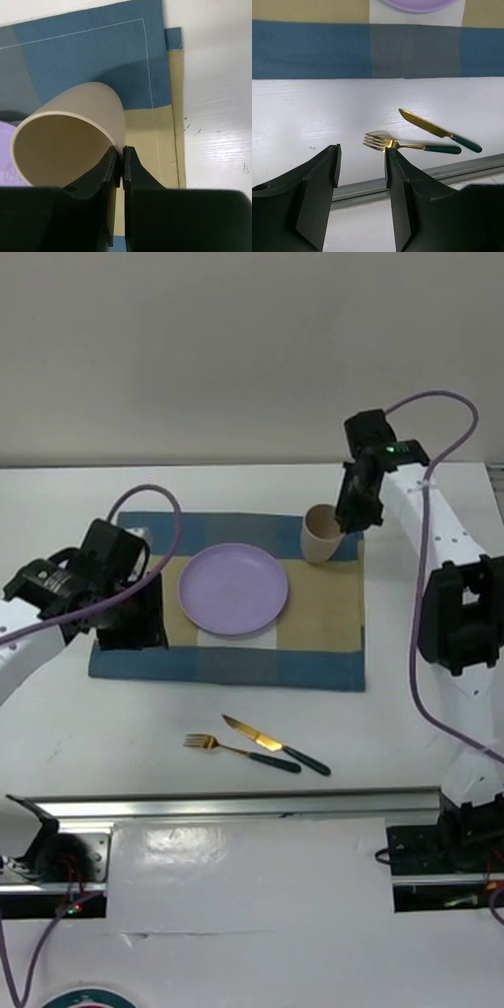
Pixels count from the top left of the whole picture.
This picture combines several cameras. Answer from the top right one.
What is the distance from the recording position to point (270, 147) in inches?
11.75

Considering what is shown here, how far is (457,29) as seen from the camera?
303mm

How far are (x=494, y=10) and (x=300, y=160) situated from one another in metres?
0.37

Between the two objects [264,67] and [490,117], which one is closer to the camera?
[264,67]

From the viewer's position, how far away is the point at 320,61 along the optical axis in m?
0.27

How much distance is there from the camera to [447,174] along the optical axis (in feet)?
1.38

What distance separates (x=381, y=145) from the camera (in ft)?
1.11

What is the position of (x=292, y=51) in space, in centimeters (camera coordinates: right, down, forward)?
(-10.7, -9.3, 25.4)

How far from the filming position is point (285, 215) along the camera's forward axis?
6.2cm

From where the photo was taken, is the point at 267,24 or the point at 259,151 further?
the point at 259,151

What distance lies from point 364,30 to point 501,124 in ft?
1.04

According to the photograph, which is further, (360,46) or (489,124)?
(489,124)

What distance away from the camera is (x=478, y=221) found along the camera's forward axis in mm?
32

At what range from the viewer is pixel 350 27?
263 mm

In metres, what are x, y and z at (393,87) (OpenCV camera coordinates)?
(0.023, -0.059, 0.316)

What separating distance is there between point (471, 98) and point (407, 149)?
14.1cm

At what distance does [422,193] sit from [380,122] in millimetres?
267

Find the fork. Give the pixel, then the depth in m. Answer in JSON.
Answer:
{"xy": [409, 145], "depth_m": 0.366}
